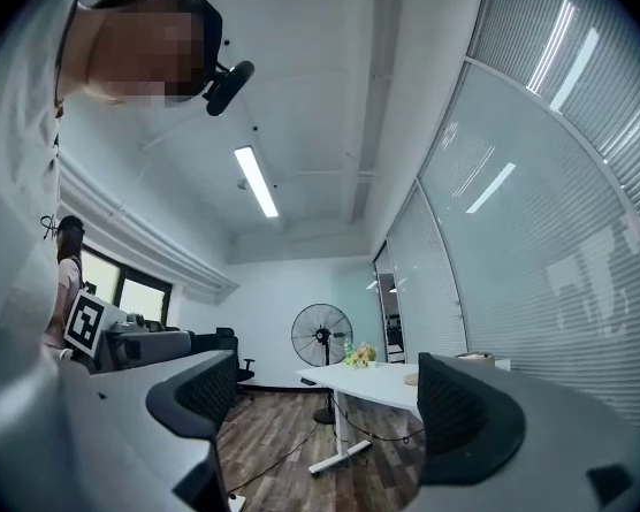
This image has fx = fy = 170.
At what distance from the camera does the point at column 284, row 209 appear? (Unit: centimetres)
315 cm or so.

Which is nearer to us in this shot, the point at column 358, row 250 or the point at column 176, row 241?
The point at column 176, row 241 sits closer.

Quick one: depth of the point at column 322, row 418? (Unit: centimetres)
I'd estimate 144 cm.

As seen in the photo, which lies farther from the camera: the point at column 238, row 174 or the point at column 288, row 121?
The point at column 238, row 174 lies farther out.

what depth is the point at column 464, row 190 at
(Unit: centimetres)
Close to 87 cm.

